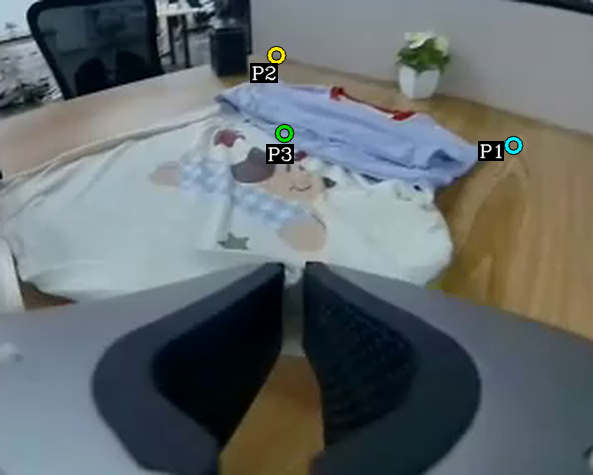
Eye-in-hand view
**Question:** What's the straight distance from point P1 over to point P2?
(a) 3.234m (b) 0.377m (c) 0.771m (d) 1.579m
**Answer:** (c) 0.771m

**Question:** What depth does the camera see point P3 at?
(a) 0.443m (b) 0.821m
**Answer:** (a) 0.443m

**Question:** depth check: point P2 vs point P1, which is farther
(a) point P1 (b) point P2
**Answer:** (b) point P2

